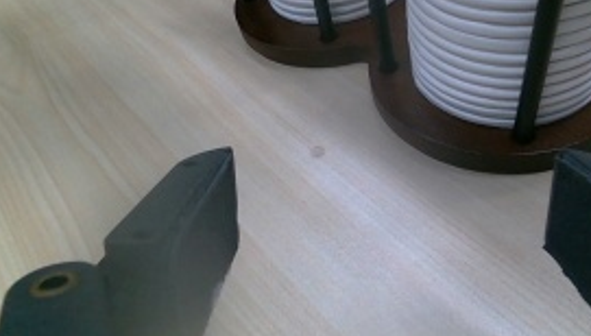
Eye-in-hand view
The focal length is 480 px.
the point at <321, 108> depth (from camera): 8.2 in
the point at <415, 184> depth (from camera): 6.7 in
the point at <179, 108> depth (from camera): 9.2 in
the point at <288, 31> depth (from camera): 9.1 in
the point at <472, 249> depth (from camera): 5.9 in
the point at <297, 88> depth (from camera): 8.7 in
